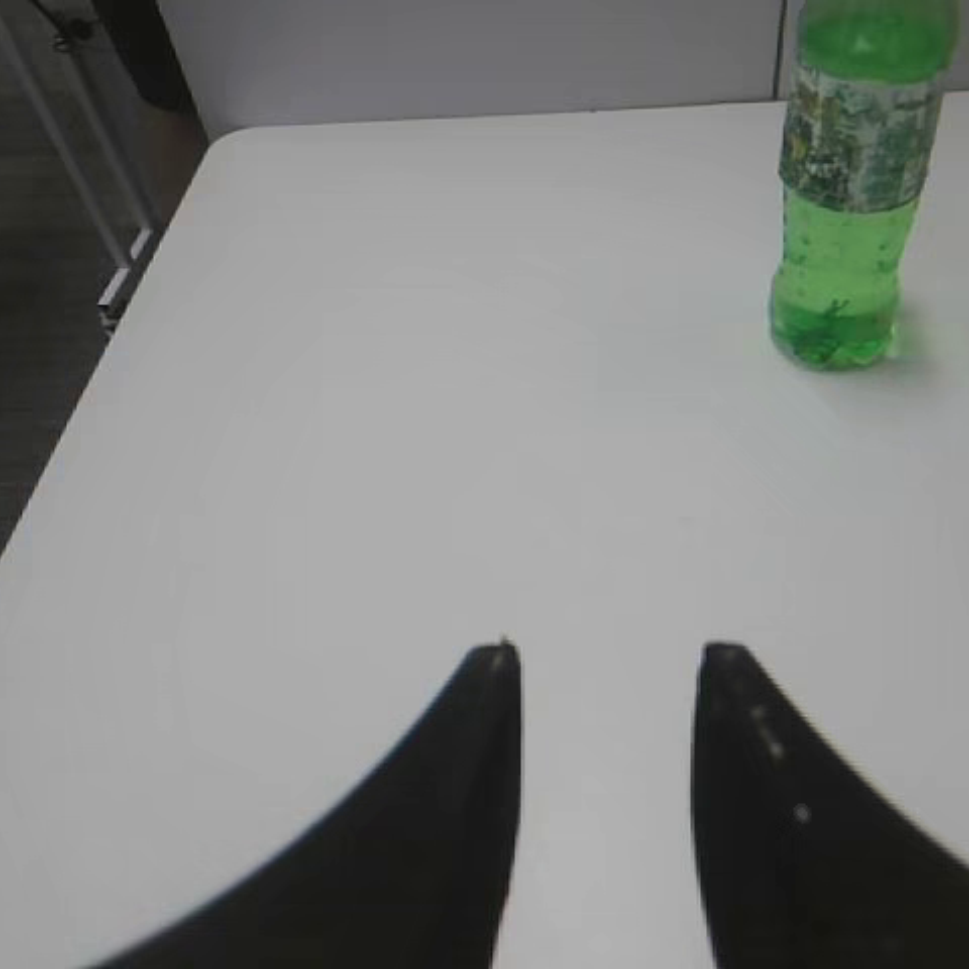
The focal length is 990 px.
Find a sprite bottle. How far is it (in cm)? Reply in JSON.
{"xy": [871, 55], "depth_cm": 36.2}
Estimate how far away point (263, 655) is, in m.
0.38
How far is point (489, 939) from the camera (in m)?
0.10
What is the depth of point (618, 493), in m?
0.43
